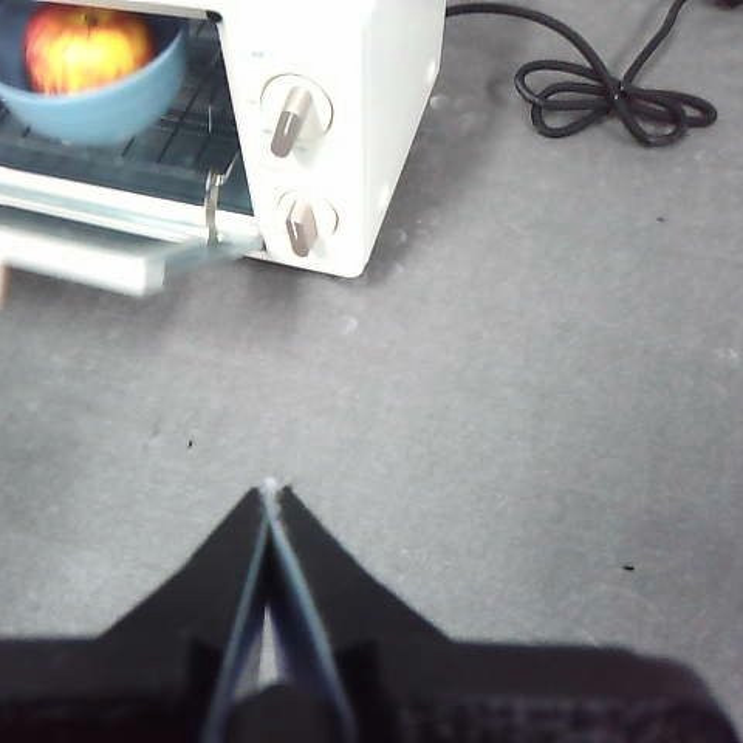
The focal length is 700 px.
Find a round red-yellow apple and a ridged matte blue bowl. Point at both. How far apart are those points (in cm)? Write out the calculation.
Round red-yellow apple: pixel (85, 44), depth ≈ 38.2 cm
Ridged matte blue bowl: pixel (82, 101), depth ≈ 37.4 cm
Gap in the image plane ≈ 3.4 cm
Depth gap = 38.2 - 37.4 = 0.8 cm
Total distance = √(gap in the image plane² + depth gap²) = √(3.4² + 0.8²) = 3.5 cm
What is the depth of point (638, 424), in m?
0.399
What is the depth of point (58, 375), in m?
0.458
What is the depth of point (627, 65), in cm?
55.3
